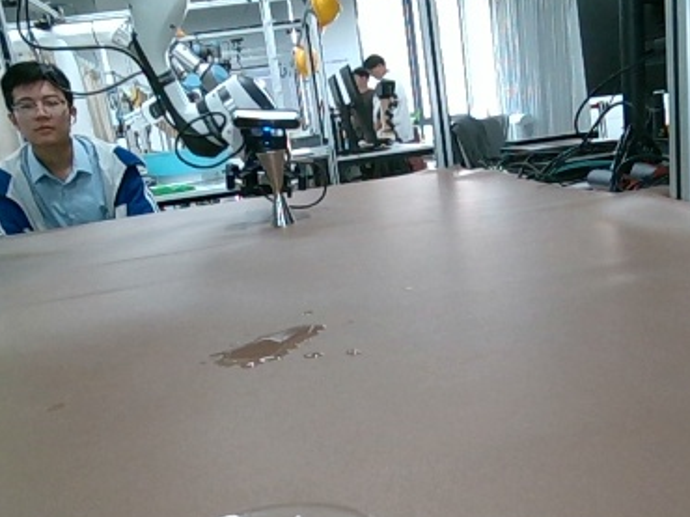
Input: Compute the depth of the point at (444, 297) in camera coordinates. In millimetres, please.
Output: 558 millimetres
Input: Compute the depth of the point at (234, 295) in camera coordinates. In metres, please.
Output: 0.686 metres
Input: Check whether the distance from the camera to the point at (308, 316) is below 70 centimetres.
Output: yes
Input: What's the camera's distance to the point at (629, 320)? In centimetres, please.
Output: 43.4 centimetres
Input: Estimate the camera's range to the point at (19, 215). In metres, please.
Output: 2.173 metres
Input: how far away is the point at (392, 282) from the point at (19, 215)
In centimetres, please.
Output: 182.8 centimetres
